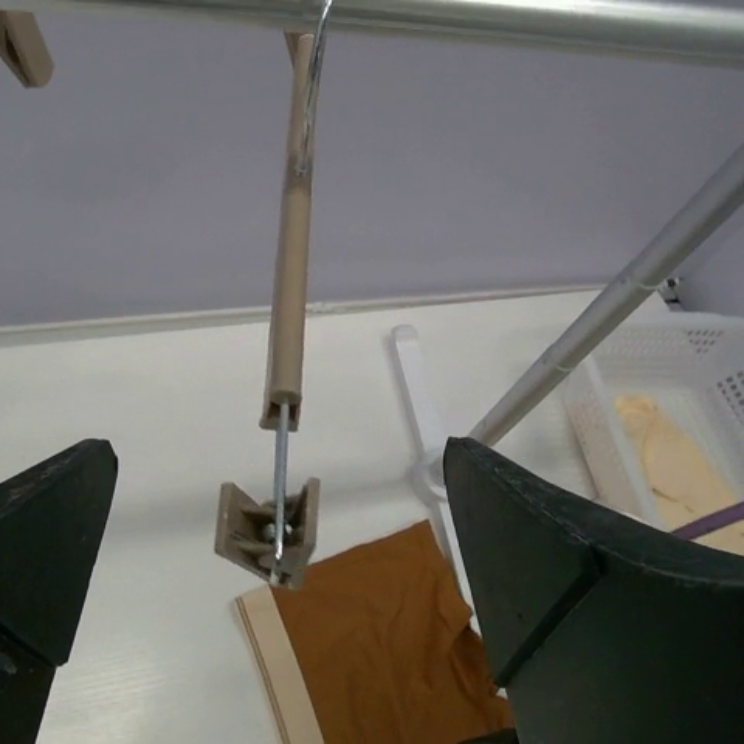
Is the bar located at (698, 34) inside a full-height crop that spans from the image's right edge to the gripper? yes
If this photo were rotated 90 degrees counterclockwise, would the bar end up nearer the bottom or top? top
